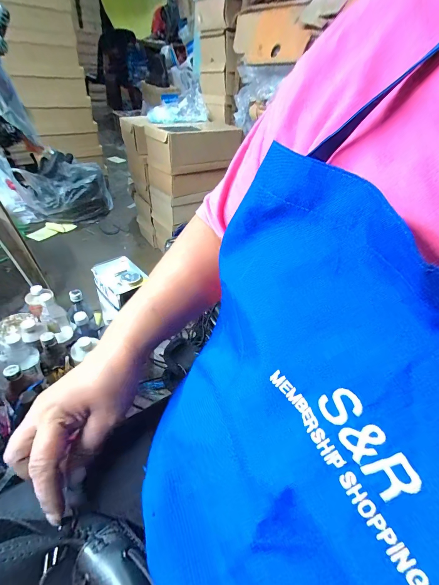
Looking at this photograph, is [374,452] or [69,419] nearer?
[374,452]

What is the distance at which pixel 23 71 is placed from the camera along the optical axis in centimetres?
118.3

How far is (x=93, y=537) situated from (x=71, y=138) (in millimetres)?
1832

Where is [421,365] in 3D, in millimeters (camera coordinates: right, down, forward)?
(80, 29, 115)

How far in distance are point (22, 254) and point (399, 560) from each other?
3.338 feet

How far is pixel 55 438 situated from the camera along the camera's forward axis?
0.218 meters

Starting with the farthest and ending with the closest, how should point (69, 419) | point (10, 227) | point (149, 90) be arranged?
point (149, 90), point (10, 227), point (69, 419)

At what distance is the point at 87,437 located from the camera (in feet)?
0.770

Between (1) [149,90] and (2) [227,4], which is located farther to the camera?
(1) [149,90]

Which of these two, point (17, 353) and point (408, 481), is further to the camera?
point (17, 353)

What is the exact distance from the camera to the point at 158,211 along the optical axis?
1132 millimetres

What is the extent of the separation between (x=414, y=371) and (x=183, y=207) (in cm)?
105.0

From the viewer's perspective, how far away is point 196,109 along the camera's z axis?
1234mm

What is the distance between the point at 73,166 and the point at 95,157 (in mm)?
349

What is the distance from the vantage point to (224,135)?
1035 millimetres

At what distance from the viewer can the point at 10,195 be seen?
1313 millimetres

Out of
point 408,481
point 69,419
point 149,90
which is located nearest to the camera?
point 408,481

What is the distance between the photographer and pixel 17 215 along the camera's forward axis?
4.421 feet

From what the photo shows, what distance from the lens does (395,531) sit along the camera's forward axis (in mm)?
103

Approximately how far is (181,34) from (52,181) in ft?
5.644

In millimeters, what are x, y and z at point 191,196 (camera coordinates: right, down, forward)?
(-105, -355, 1073)

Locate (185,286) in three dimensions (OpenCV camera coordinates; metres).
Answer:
(-0.035, -0.006, 0.298)

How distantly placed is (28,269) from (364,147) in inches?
38.10
